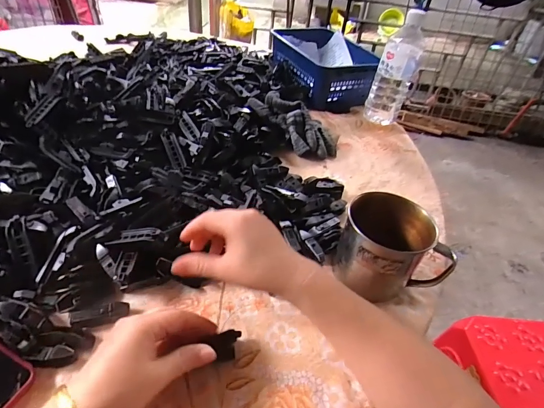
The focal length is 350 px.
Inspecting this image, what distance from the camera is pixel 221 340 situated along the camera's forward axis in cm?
32.8

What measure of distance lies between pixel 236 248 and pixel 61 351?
0.176m

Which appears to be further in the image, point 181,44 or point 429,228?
point 181,44

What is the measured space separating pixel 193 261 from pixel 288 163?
287mm

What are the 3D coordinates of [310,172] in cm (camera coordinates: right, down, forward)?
(6.1, -5.1, 54.8)

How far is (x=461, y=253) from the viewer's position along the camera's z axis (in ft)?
4.427

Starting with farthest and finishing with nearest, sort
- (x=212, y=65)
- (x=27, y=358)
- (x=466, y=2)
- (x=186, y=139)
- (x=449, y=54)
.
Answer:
(x=449, y=54)
(x=466, y=2)
(x=212, y=65)
(x=186, y=139)
(x=27, y=358)

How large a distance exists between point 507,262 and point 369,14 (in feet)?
5.844

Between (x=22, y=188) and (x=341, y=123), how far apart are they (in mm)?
520

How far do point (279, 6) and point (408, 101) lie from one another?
1254mm

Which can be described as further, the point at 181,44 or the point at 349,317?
the point at 181,44

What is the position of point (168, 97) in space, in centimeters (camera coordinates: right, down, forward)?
(-15.8, -16.3, 52.3)

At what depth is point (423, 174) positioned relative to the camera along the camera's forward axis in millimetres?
561

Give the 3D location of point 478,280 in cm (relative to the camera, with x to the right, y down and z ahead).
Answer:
(74.2, 27.3, 125.1)

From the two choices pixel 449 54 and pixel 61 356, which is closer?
pixel 61 356

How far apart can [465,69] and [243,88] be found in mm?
1323

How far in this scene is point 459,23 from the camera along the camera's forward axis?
1.454 m

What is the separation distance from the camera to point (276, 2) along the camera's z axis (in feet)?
7.900

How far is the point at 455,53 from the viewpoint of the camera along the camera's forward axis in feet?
4.999

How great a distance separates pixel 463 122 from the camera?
1.557 meters

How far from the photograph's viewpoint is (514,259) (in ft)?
4.161

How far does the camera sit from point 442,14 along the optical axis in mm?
1460

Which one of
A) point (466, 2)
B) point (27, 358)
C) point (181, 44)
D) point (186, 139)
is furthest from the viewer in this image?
point (466, 2)
